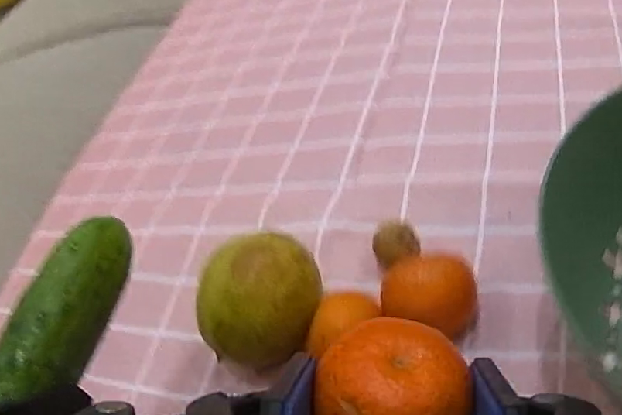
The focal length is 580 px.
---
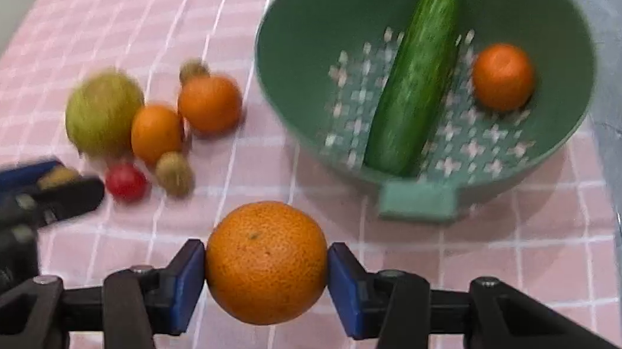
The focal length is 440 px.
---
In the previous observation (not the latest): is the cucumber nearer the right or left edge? Left
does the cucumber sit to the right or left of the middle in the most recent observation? Right
